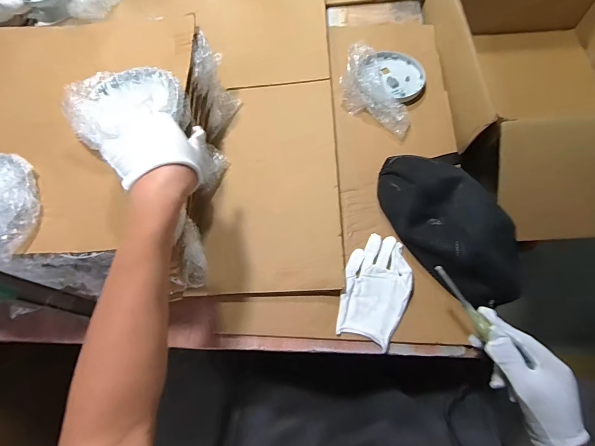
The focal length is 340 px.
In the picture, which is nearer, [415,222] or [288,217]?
[415,222]

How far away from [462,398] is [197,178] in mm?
541

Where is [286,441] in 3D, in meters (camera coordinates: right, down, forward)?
(-0.015, 0.315, 0.509)

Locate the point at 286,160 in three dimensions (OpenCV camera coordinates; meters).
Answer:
(-0.019, -0.115, 0.610)

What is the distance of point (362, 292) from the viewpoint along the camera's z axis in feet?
1.727

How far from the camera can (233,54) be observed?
737 millimetres

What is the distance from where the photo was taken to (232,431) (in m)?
0.519

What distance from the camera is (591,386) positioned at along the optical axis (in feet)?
3.480

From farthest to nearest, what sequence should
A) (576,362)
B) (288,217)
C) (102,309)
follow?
1. (576,362)
2. (288,217)
3. (102,309)

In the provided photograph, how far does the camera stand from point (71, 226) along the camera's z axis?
0.412 meters

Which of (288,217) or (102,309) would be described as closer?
(102,309)

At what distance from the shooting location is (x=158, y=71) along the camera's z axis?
481 mm

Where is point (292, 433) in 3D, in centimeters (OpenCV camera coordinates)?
(-0.6, 30.9, 51.9)

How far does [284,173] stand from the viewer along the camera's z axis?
59.8 centimetres

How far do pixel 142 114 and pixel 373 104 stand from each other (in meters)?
0.406

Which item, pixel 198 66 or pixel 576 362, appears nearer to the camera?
pixel 198 66

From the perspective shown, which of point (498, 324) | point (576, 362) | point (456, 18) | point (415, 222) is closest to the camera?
point (498, 324)

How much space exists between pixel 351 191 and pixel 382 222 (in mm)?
76

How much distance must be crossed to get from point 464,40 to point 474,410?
65.8cm

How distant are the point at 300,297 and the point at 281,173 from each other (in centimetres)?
21.6

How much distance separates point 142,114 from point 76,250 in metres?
0.186

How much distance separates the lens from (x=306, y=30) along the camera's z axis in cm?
73.7

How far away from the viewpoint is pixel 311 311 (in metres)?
0.526
